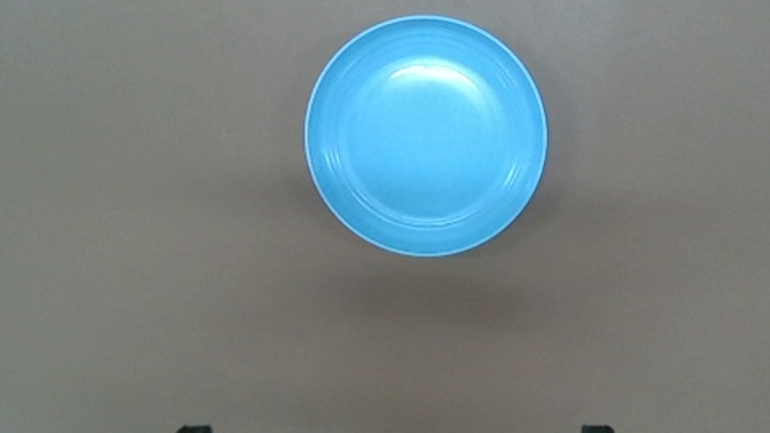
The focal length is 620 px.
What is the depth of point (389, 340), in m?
0.572
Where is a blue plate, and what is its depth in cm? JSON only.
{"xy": [424, 124], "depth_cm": 52.2}
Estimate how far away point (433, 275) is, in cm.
55.7
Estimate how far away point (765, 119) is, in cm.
51.8
